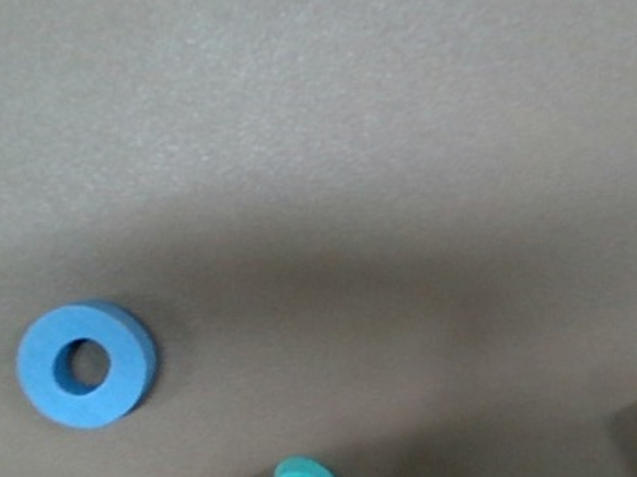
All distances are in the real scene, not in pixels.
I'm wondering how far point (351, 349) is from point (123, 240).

5.1 centimetres

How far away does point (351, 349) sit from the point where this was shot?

14.8 centimetres

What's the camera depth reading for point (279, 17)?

14.3 centimetres

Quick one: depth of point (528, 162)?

14.6 centimetres

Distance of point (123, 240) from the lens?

14.6 centimetres

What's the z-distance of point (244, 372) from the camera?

14.8 centimetres

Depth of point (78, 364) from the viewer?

14.7 centimetres

